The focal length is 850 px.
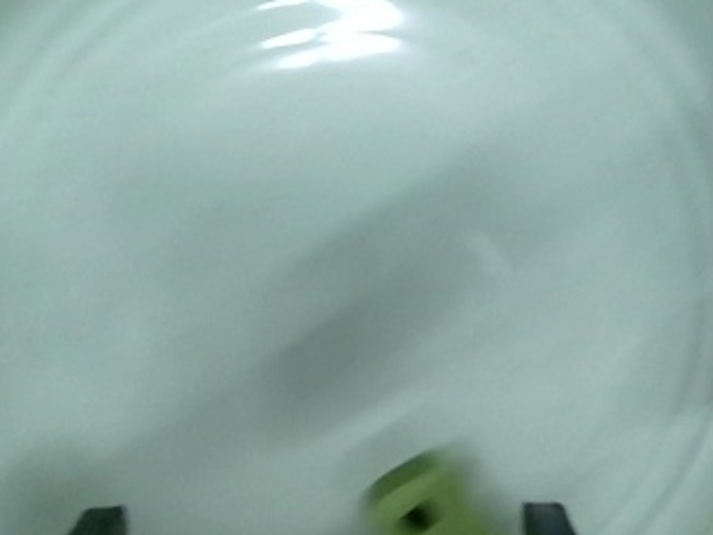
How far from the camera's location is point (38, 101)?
0.567ft

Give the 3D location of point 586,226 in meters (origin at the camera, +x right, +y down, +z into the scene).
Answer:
(0.050, -0.009, 0.182)

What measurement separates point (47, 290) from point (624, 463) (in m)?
0.134

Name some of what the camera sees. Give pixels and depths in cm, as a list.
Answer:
- small green letter (420, 522): 19.4 cm

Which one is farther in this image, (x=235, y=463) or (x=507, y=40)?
(x=235, y=463)

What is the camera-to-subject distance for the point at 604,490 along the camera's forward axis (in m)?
0.195

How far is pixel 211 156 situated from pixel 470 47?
0.059m

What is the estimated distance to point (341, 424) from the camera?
0.193 m

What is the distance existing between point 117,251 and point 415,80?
0.073m

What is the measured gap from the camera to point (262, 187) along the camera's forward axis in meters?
0.180

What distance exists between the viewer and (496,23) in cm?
17.1

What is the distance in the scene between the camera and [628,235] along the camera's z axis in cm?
18.2

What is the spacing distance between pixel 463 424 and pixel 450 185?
0.179 feet

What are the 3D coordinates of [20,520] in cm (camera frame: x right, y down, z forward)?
(-7.3, 5.5, 18.9)

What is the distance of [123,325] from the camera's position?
0.614 ft

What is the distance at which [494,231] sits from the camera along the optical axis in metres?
0.182
